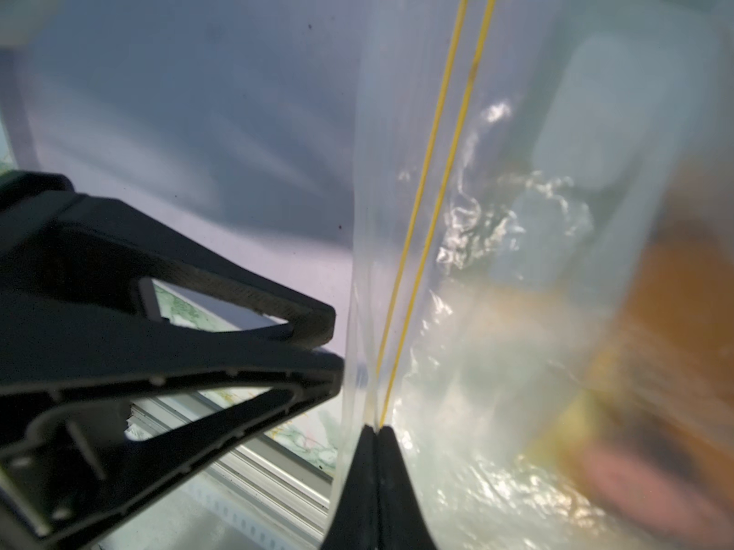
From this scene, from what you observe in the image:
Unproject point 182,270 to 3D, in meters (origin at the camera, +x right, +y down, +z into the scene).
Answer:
(-0.057, -0.001, 0.095)

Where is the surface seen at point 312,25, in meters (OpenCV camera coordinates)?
(-0.021, -0.089, 0.116)

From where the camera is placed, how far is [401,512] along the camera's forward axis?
64 mm

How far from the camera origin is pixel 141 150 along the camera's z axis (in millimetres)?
168

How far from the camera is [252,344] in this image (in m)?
0.085

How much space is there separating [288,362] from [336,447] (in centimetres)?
14.1

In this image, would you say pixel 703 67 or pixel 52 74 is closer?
pixel 703 67

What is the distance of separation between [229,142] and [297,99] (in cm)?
4.3

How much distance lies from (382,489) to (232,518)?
0.312m

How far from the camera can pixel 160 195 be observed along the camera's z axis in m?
0.176

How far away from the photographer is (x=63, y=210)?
0.087 m

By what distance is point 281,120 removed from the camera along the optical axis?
0.439 feet

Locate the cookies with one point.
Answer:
(696, 333)

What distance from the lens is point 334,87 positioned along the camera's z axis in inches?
4.75

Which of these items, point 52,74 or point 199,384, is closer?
point 199,384

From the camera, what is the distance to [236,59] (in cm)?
13.1

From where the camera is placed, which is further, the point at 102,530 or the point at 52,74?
the point at 52,74

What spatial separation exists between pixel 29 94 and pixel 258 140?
0.540ft
